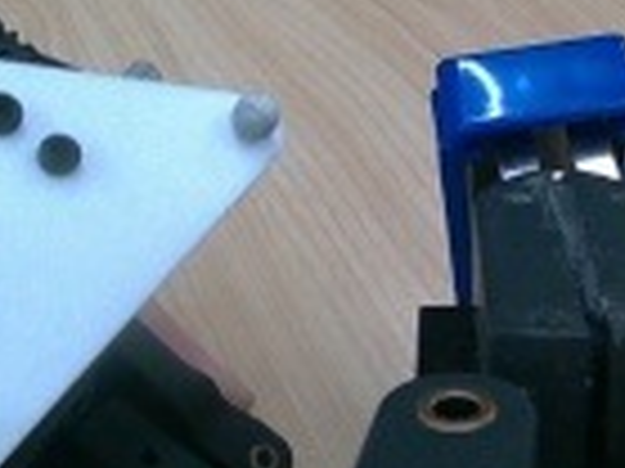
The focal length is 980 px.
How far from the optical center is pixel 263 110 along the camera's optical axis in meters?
0.115

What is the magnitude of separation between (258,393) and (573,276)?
172 millimetres

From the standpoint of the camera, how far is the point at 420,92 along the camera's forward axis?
1.024 ft

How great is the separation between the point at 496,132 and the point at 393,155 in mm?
184

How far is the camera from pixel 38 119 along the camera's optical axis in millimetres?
103

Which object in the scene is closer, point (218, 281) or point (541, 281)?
point (541, 281)

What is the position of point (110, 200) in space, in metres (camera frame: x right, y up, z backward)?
(-0.020, 0.003, -0.103)

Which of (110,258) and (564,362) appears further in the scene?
(110,258)

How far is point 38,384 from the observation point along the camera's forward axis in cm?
8.9

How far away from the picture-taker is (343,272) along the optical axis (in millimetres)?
267

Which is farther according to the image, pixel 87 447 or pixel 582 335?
pixel 87 447

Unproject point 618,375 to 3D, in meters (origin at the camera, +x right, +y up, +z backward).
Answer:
(0.023, -0.011, -0.072)

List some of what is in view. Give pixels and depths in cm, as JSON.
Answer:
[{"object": "raised cover", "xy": [546, 92], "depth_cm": 11.2}]

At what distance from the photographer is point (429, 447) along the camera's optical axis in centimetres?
6.5

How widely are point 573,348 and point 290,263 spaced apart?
20.1 centimetres

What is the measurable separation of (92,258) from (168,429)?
0.067 meters

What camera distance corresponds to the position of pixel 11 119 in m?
0.099

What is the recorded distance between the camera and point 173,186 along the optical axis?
0.107 meters
